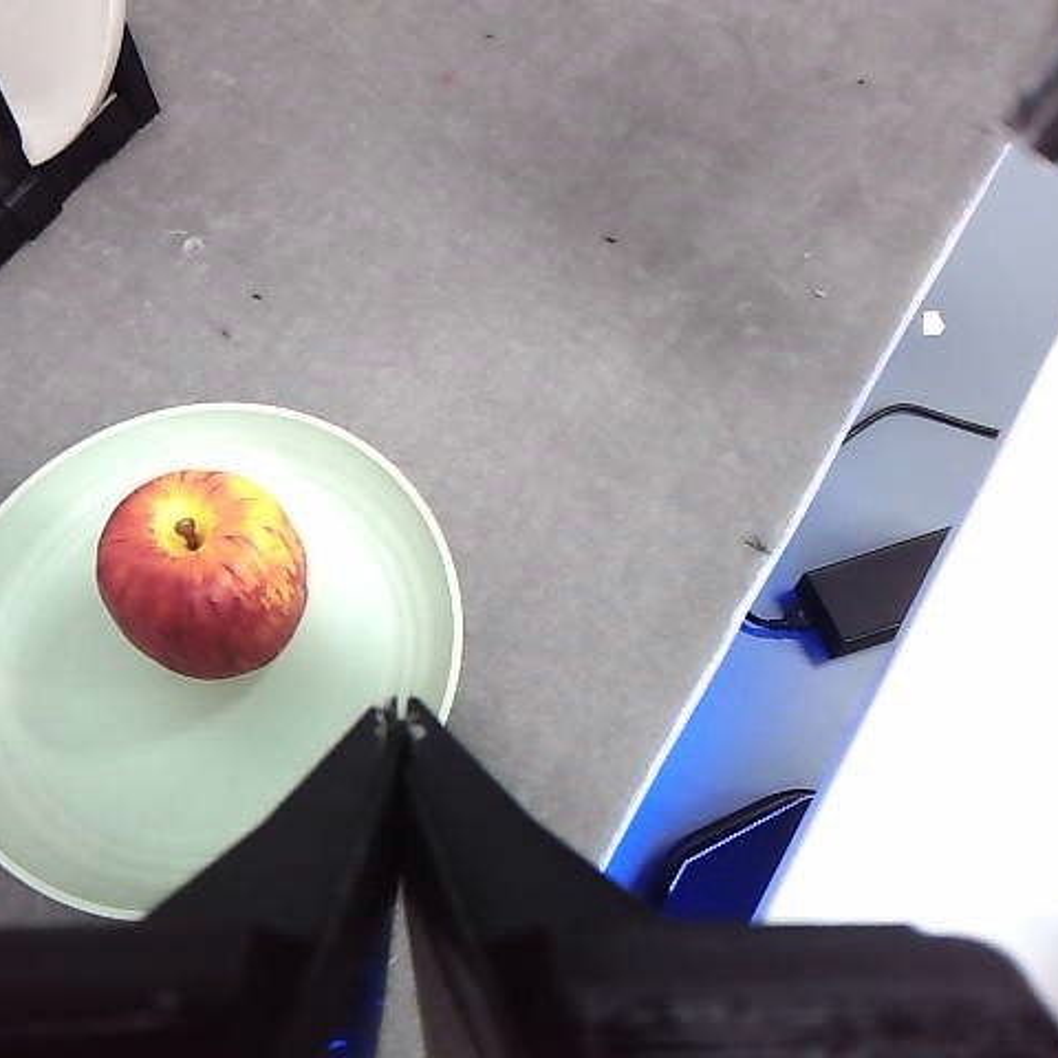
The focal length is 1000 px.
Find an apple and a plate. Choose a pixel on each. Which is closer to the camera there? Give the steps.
Apple: at (201, 563), depth ≈ 32.9 cm
Plate: at (104, 772), depth ≈ 37.1 cm
Compare the depths: 32.9 < 37.1
Answer: apple
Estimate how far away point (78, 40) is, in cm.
44.9
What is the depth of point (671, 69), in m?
0.503
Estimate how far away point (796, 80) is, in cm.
49.1
